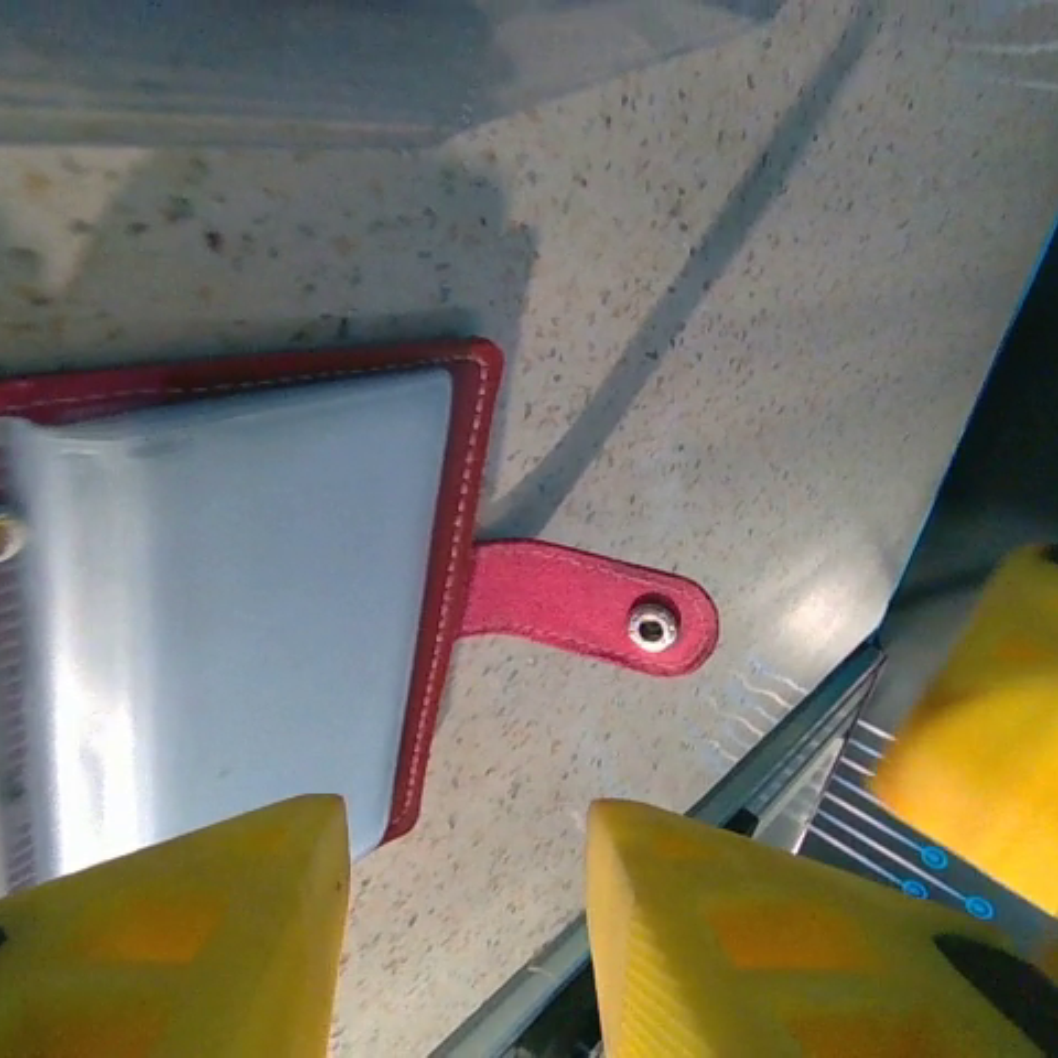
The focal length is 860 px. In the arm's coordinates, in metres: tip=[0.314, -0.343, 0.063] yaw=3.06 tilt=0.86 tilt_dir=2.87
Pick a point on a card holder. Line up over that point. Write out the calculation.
Card holder: at (245, 563)
Going straight down, the gripper lands at: (234, 662)
Error right in the picture ≈ 0.005 m
Error up in the picture ≈ 0.014 m
Picture right, in the arm's axes = (cos(yaw), sin(yaw)) = (cos(3.06), sin(3.06)) = (-0.997, 0.082)
Picture up, in the arm's axes = (-sin(yaw), cos(yaw)) = (-0.082, -0.997)
Move = error right * picture right + error up * picture up = 0.005 * (-0.997, 0.082) + 0.014 * (-0.082, -0.997) = (-0.006, -0.014) m
Target = tip + move = (0.314, -0.343) + (-0.006, -0.014) = (0.308, -0.357) m
Distance to move = sqrt((-0.006)^2 + (-0.014)^2) = 0.015 m
Already lined up (within 0.02 m)? 0.015 < 0.02, so yes
